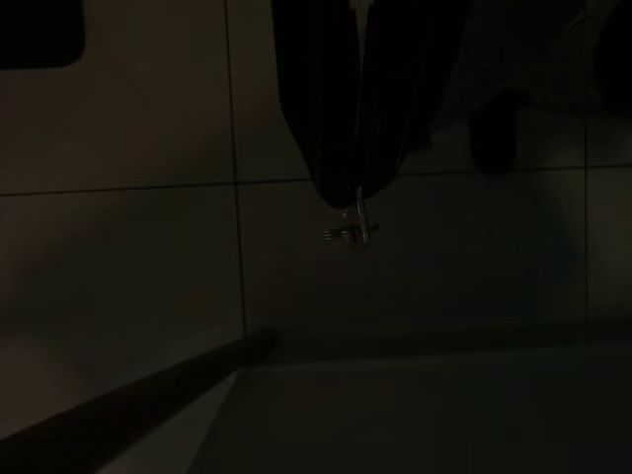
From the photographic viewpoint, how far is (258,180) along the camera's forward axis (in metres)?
0.616

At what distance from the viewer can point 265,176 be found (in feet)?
2.016

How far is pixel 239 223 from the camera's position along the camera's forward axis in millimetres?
623

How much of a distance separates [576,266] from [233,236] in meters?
0.524

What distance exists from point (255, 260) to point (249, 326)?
0.101 meters

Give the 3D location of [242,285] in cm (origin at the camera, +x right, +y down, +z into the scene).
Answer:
(-11.5, 8.3, 62.2)

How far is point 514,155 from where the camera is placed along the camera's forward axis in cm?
59.3

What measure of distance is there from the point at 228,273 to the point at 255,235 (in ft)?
0.237

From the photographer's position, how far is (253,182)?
0.617 m

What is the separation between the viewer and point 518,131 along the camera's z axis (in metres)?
0.587

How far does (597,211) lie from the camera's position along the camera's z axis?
23.75 inches

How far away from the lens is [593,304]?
59.8 centimetres

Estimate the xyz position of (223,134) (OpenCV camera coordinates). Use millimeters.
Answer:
(-142, -150, 614)

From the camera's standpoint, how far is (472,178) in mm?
597

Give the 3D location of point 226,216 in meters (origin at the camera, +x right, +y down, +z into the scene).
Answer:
(-0.140, -0.024, 0.625)

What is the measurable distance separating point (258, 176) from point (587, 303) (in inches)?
20.99
